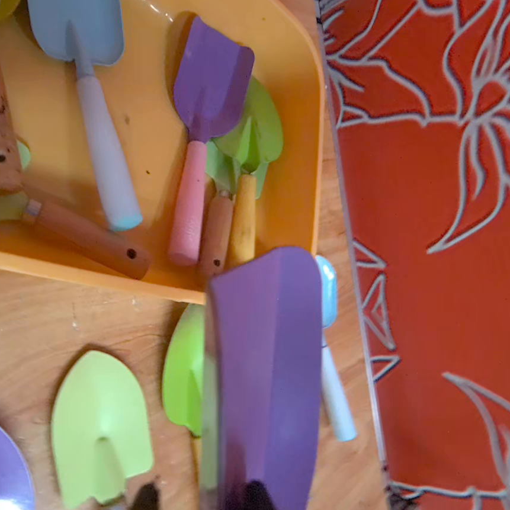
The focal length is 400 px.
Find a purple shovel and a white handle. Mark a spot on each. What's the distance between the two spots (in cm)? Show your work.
Purple shovel: pixel (215, 67), depth ≈ 35.3 cm
White handle: pixel (113, 176), depth ≈ 27.3 cm
Difference across the image ≈ 13.1 cm
Depth difference = 35.3 − 27.3 = 8.0 cm
Total distance = √(difference across the image² + depth difference²) = √(13.1² + 8.0²) = 15.3 cm
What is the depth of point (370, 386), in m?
0.55
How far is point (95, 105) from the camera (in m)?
0.28
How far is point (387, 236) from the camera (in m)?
0.58
